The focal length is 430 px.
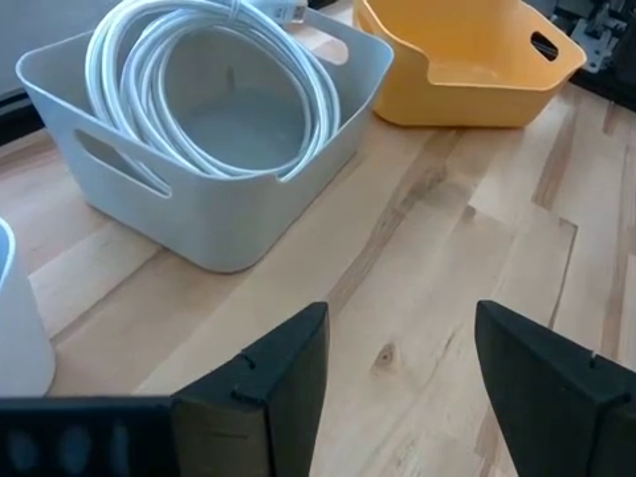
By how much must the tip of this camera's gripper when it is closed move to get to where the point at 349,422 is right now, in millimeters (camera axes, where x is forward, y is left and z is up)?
(102, 6, -70)

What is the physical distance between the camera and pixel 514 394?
0.262 feet

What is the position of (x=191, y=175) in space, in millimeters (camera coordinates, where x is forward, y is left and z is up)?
(196, 55, 28)

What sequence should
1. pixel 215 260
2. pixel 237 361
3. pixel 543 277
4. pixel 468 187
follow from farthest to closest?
pixel 468 187 → pixel 543 277 → pixel 215 260 → pixel 237 361

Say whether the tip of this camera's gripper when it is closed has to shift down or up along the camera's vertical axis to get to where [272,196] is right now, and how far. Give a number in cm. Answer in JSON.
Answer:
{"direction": "up", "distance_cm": 4.2}

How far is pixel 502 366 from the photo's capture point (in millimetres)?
85

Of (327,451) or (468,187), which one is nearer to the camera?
(327,451)

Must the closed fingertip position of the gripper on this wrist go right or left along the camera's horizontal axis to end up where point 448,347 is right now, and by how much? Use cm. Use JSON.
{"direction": "right", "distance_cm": 5.4}

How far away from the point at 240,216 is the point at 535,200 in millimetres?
256

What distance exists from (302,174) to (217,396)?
190 millimetres

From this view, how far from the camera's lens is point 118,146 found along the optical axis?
210 mm

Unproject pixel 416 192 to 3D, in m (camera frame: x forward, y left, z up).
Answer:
(0.329, -0.077, 0.036)

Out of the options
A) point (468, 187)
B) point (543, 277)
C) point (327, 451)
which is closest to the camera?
point (327, 451)

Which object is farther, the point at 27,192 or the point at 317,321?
the point at 27,192

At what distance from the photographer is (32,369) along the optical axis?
187mm

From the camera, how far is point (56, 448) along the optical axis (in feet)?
0.125

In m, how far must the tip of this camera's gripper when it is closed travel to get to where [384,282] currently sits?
0.163

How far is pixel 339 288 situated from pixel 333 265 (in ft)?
0.057

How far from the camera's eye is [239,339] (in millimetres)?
232

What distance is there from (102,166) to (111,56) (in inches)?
2.22

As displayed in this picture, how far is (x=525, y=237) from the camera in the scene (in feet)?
1.029

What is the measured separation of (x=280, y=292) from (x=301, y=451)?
17.6 cm

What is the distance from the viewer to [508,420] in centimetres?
8.4

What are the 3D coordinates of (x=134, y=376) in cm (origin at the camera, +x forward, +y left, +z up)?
(21.3, 8.7, -6.6)

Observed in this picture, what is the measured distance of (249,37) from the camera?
291 millimetres

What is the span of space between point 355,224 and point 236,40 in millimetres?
177

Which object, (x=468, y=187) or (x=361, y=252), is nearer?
(x=361, y=252)
